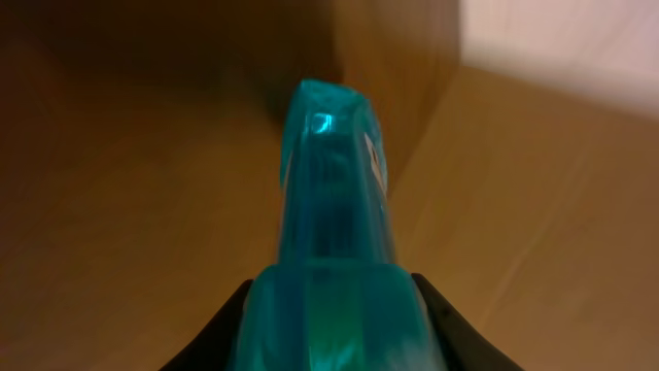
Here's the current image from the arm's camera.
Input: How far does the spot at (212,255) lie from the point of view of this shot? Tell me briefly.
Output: Depth: 174 mm.
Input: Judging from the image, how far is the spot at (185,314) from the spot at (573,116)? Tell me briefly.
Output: Approximately 405 mm.
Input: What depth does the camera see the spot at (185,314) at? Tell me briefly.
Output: 178 mm, roughly.
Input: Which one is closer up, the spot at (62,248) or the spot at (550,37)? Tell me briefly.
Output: Should be the spot at (62,248).
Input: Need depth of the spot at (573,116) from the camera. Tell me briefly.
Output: Depth: 352 mm.
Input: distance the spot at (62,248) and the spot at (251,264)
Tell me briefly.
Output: Estimated: 116 mm.
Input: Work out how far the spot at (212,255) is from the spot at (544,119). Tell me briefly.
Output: About 373 mm, straight-line.
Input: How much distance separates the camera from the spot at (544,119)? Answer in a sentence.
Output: It's about 367 mm away.
